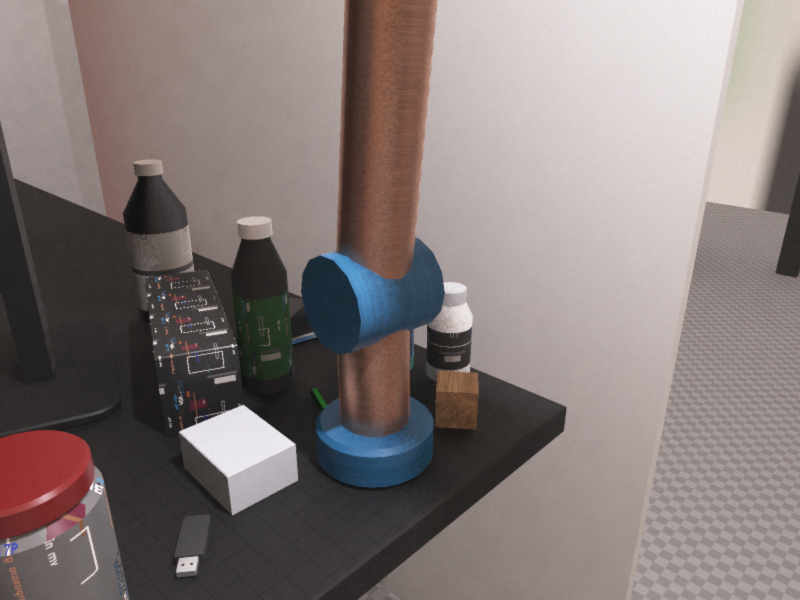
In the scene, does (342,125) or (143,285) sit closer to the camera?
(342,125)

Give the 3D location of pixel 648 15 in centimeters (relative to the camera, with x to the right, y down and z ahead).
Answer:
(25.9, -29.7, 66.0)

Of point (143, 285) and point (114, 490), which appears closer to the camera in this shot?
point (114, 490)

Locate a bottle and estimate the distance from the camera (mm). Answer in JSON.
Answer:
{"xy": [155, 230], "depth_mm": 707}

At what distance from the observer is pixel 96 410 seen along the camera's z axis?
557 millimetres

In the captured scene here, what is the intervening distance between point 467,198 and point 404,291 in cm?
48.3

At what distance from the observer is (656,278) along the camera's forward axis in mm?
733

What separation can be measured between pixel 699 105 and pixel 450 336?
35.3 cm

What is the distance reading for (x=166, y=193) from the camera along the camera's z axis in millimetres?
715

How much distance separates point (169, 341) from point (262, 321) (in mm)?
82

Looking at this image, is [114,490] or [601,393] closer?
[114,490]

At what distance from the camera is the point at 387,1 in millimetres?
349

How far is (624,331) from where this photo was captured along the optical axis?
780 millimetres

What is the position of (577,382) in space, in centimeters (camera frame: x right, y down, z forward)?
(23.8, 11.1, 84.9)

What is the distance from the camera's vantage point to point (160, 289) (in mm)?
648

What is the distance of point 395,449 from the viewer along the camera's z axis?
0.466 meters

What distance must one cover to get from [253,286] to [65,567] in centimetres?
30.5

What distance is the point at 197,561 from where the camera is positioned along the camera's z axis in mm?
402
